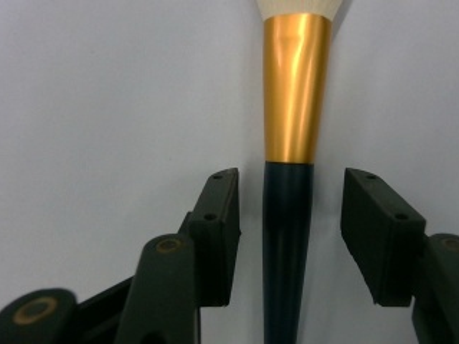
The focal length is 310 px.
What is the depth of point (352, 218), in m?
0.089
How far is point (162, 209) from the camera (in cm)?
12.2
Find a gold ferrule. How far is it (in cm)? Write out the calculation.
Location: (297, 32)
Opposite edges: (264, 88), (323, 88)
Size in pixels = 323 − 264 = 59 px
Real size ≈ 1.7 cm
Distance = focal length × real size / size in pixels = 310 × 1.7 / 59 = 8.9 cm
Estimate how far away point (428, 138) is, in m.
0.117
